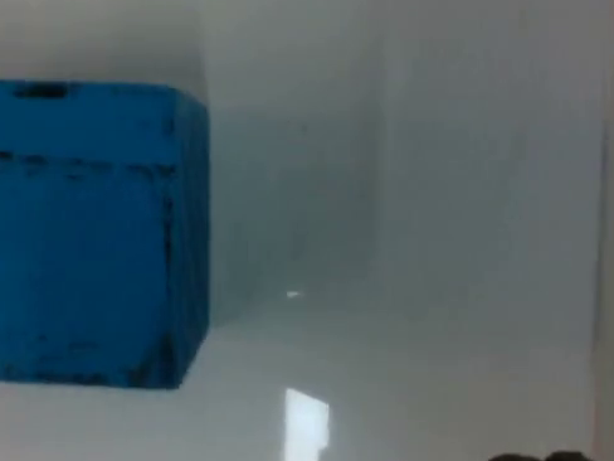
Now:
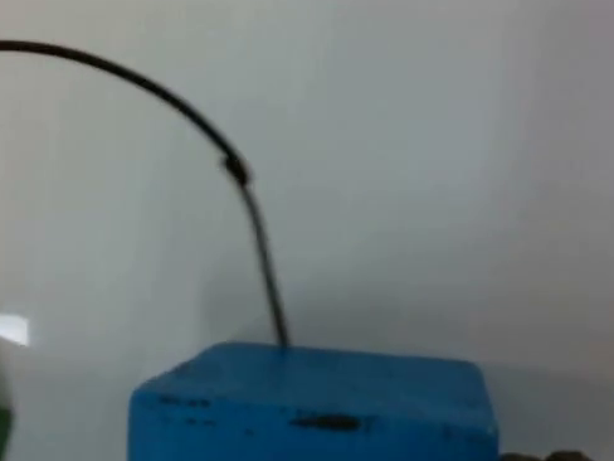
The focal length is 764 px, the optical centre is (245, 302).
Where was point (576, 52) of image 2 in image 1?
out of view
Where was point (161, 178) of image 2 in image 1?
out of view
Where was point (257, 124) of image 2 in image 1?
out of view
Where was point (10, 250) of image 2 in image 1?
out of view
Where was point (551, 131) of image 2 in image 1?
out of view
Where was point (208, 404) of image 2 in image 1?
moved
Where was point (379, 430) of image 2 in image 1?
moved
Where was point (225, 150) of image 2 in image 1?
out of view
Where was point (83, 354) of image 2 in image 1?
out of view
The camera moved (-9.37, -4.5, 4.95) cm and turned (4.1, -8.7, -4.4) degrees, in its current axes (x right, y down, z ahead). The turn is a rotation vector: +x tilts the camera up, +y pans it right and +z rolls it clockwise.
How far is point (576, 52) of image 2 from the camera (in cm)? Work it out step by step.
In image 1: out of view, so can't triangulate
Depth ~ 14.7 cm
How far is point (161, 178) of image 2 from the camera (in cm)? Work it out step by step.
In image 1: out of view, so can't triangulate
Depth ~ 16.9 cm
